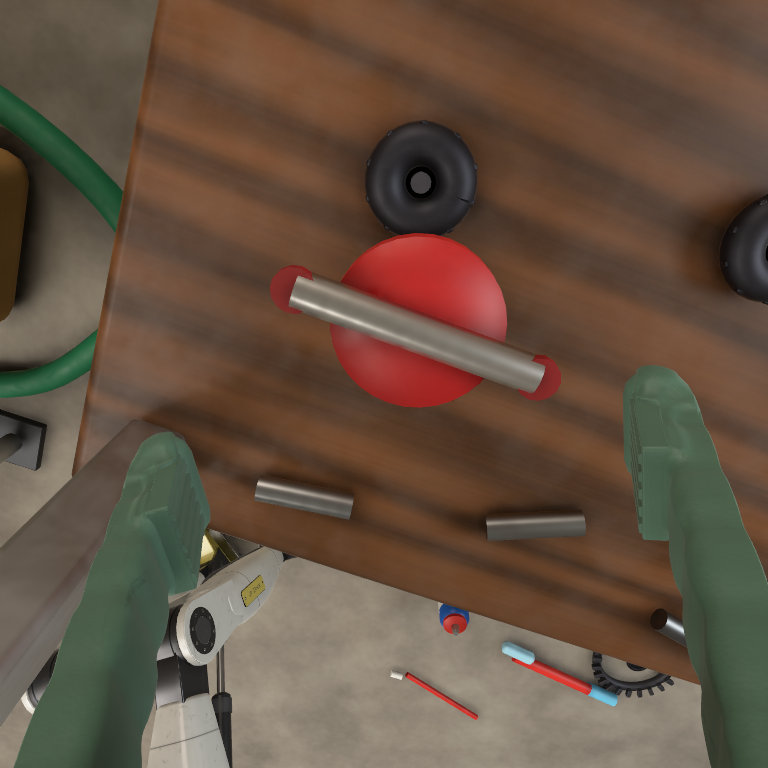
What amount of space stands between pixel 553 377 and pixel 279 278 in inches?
5.43

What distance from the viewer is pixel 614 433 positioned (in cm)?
42.5

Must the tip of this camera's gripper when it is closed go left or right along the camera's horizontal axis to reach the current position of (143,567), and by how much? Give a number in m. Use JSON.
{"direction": "left", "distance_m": 0.058}

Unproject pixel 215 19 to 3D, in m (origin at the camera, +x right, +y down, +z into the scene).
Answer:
(-0.097, -0.210, 0.338)

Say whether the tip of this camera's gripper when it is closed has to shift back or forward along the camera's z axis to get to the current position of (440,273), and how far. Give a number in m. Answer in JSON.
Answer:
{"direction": "forward", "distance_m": 0.099}

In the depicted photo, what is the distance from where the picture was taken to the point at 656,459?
0.426ft

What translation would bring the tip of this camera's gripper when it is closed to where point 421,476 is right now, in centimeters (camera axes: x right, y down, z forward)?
(2.2, 5.1, 26.9)

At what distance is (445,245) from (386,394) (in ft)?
0.26

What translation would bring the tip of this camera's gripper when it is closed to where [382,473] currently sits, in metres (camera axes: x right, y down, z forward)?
(-0.007, 0.049, 0.269)

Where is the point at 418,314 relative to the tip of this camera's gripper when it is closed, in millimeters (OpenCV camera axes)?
(10, -52, 101)

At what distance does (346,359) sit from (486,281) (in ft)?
0.26

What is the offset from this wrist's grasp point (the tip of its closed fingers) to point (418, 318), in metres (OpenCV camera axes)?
(0.010, -0.050, 0.099)

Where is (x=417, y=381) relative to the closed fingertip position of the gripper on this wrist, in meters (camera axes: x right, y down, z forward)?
(0.011, -0.020, 0.119)

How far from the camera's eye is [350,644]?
1.53 meters

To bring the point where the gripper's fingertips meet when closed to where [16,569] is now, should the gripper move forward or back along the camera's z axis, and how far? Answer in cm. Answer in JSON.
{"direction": "forward", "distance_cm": 11.0}

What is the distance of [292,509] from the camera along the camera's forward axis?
46.0 centimetres

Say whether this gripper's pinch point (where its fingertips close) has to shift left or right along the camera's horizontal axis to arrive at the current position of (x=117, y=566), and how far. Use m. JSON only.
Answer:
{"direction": "left", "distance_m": 0.062}

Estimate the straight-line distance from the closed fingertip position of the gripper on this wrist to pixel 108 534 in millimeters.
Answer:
82

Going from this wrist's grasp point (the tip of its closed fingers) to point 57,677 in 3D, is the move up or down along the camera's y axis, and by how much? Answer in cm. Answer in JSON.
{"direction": "down", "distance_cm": 3.0}

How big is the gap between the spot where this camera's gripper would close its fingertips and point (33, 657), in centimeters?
21.7
